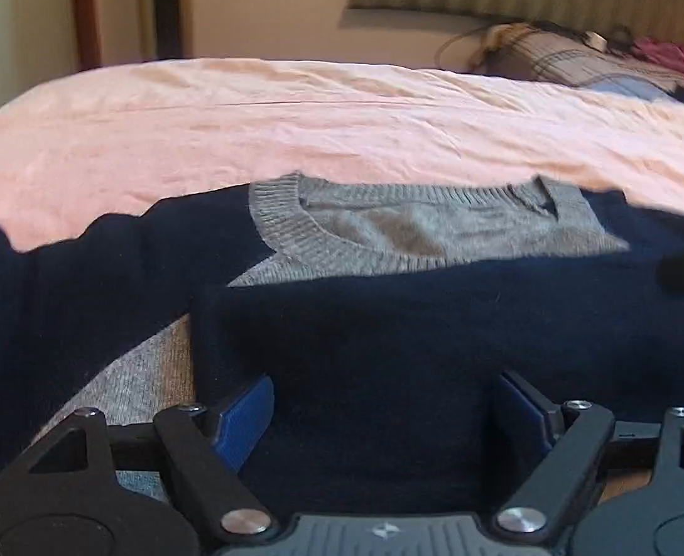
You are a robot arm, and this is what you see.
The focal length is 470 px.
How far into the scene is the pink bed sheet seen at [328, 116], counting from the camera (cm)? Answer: about 30.8 centimeters
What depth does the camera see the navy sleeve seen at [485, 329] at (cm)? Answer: about 14.1 centimeters
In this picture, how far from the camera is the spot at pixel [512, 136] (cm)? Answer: about 30.2 centimeters
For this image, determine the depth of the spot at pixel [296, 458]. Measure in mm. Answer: about 118 millimeters
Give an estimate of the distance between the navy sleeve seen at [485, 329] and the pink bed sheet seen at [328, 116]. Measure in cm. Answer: about 21.6 centimeters
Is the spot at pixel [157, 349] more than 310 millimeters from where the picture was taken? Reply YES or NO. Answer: NO
